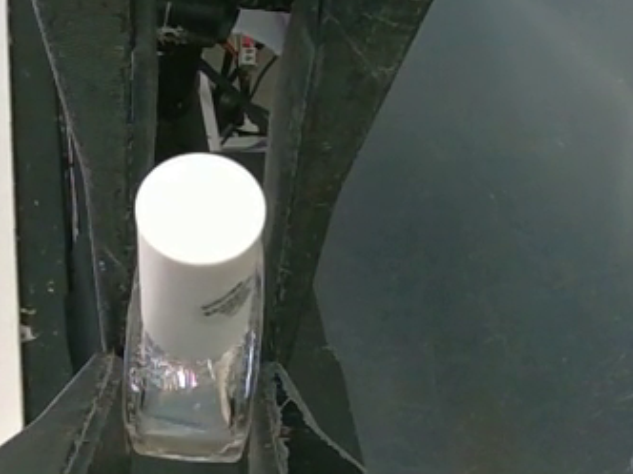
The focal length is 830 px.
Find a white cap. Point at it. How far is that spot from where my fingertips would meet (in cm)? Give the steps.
Where the fingertips would meet: at (193, 378), depth ~ 14.9 cm
White cap: at (201, 202), depth ~ 9.6 cm
Forward = object depth - fingertip depth = 9.6 - 14.9 = -5.3 cm
Right of the fingertips ~ 0.3 cm
Down from the fingertips ~ -2.6 cm
Distance = sqrt(forward**2 + right**2 + down**2) = sqrt((-5.3)**2 + 0.3**2 + (-2.6)**2) = 5.9 cm
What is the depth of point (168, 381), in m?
0.123
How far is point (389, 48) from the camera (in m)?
0.121
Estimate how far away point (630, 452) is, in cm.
45.9
